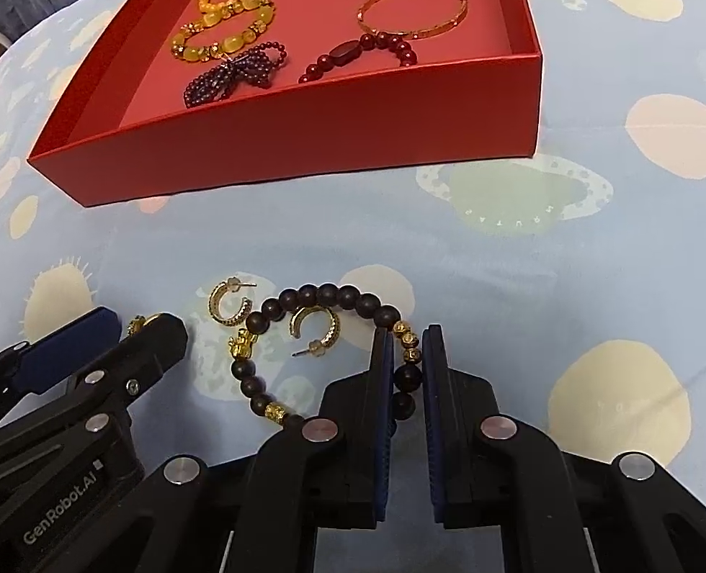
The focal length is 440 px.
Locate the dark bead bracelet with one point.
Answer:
(334, 301)

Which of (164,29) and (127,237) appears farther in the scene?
(164,29)

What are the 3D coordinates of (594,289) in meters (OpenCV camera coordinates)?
(0.077, 0.003, 0.129)

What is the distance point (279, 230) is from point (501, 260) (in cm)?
8.5

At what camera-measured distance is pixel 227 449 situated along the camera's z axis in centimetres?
14.6

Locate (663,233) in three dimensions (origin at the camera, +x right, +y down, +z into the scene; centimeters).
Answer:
(10.7, -1.6, 12.7)

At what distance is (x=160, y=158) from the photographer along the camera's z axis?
173 mm

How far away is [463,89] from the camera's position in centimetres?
12.4

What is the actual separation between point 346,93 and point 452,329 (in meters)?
0.08

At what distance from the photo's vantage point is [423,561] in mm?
115

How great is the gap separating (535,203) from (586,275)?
0.03 meters

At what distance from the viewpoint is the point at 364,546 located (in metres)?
0.12

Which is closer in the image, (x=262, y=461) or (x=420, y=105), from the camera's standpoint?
(x=262, y=461)

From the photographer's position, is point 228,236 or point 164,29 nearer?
point 228,236

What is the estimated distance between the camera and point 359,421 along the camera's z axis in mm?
87

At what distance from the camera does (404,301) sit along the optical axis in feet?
0.49

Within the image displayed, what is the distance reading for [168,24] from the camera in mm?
271

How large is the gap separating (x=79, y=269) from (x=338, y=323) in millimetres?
150
